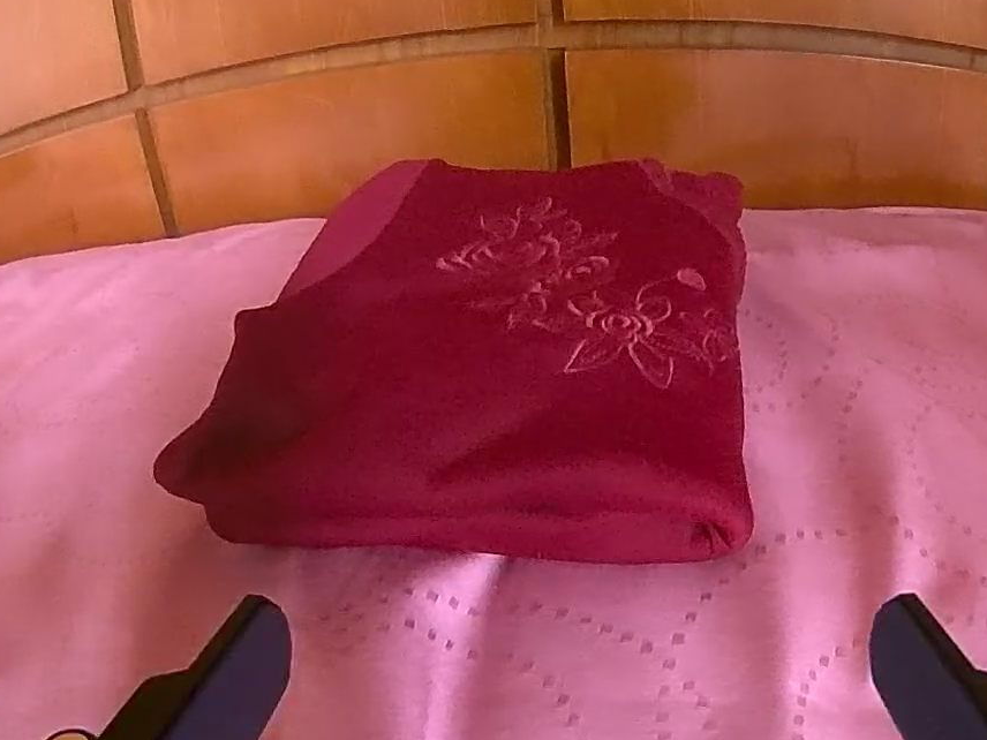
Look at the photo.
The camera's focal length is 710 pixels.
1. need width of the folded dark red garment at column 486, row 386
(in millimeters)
Approximately 208 mm.
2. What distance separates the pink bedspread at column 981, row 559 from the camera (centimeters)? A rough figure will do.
Approximately 24 cm.
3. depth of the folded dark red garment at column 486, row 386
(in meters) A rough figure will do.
Approximately 0.25 m.
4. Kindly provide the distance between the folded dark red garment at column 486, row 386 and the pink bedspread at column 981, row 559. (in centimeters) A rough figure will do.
Approximately 20 cm.
